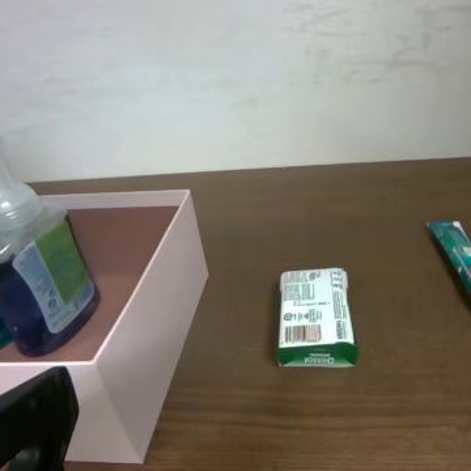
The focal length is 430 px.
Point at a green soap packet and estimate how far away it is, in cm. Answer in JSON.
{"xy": [315, 344], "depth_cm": 29.1}
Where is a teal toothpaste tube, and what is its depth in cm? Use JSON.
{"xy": [467, 263], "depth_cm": 36.4}
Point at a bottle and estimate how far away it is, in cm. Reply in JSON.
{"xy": [22, 255], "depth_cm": 30.2}
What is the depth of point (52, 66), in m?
0.568
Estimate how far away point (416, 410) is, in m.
0.272
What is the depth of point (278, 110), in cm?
58.2
